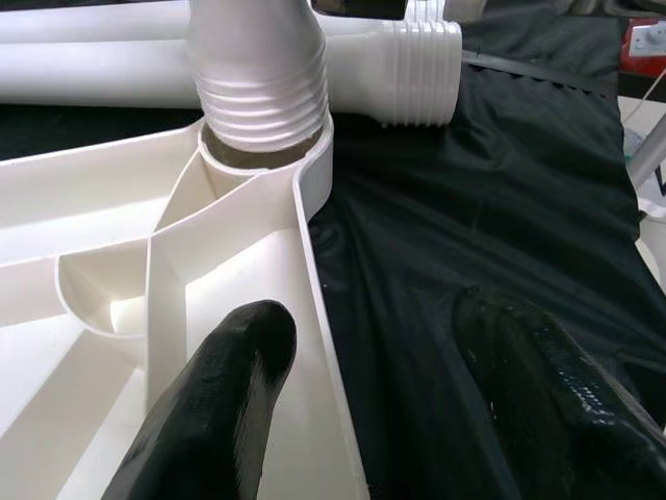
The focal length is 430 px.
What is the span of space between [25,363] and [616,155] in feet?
0.871

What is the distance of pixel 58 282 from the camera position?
13.9 centimetres

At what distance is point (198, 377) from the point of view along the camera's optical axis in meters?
0.067

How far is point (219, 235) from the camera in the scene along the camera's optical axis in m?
0.163

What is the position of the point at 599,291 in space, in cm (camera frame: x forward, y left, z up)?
(16.1, -10.0, -1.5)

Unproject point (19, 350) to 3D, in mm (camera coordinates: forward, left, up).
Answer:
(150, 113, -35)

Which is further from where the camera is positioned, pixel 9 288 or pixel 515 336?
pixel 9 288

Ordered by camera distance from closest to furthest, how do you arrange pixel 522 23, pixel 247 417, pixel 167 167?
pixel 247 417, pixel 167 167, pixel 522 23

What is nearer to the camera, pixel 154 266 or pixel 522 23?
pixel 154 266

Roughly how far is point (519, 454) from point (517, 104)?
0.672ft

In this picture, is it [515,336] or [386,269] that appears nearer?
[515,336]

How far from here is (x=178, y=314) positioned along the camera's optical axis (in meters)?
0.153

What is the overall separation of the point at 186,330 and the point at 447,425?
95 mm

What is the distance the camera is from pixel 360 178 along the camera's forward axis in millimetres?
194

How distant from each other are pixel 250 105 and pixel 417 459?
12.7 centimetres

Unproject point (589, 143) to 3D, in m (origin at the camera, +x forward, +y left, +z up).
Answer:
(0.210, -0.125, 0.054)

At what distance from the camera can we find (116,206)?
19.3cm

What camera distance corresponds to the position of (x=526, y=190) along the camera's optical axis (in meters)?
0.190

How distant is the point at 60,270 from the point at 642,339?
20.3 centimetres

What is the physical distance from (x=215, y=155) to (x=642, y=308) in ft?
0.567

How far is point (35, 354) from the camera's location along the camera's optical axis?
5.83 inches

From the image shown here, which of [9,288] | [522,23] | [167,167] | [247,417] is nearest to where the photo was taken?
[247,417]

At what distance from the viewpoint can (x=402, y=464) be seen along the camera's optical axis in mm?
125
